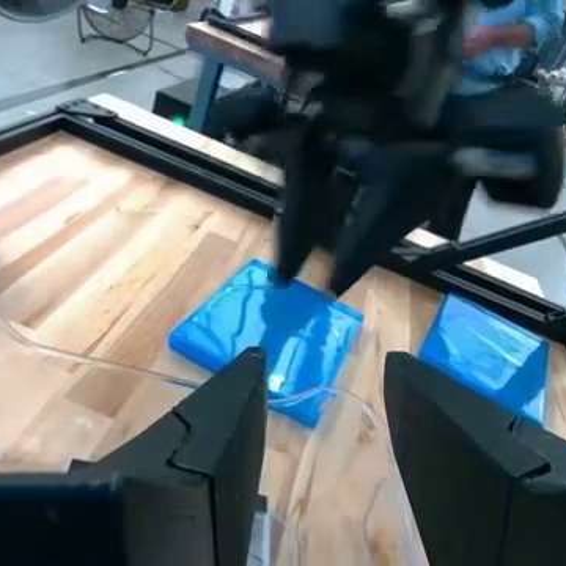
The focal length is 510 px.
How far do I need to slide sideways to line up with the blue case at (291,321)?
1.0 centimeters left.
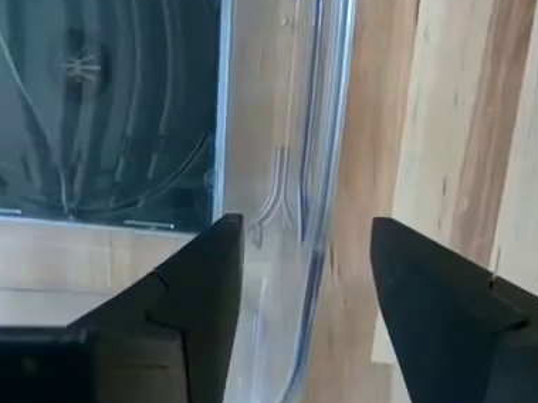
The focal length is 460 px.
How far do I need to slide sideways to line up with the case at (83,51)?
8.8 centimeters left.
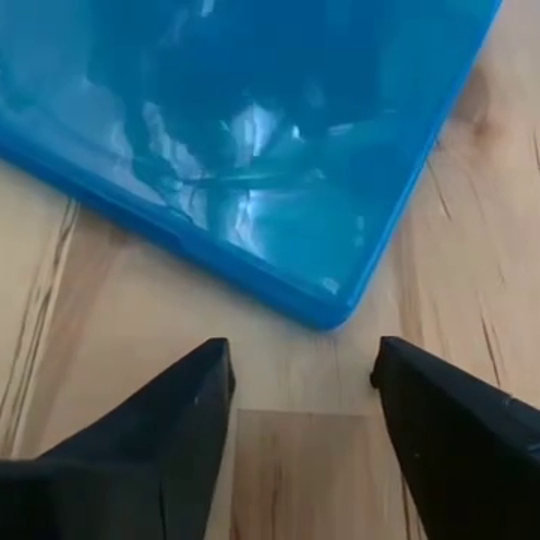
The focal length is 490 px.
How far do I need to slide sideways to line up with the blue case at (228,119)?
1.8 centimeters left.
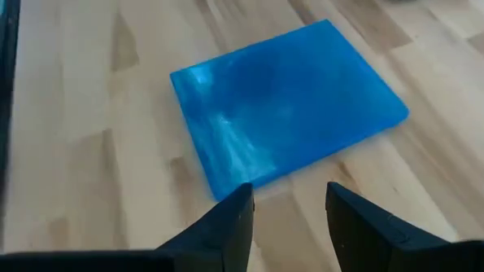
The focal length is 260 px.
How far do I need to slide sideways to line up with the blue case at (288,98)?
1.3 centimeters right.
